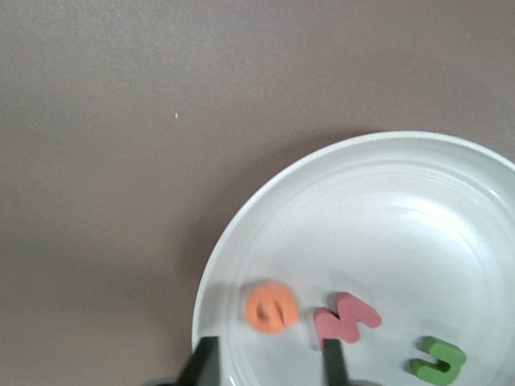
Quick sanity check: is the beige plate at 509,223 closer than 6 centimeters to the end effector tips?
No.
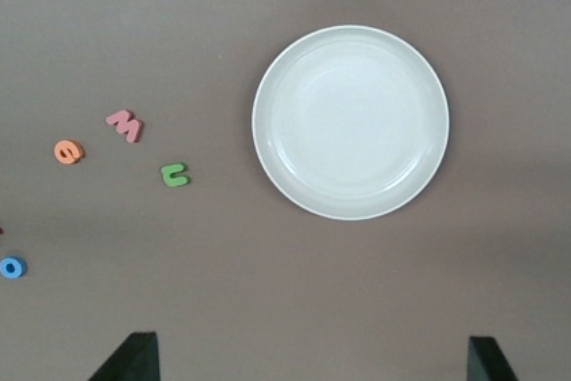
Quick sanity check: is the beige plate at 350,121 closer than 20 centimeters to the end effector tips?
No.
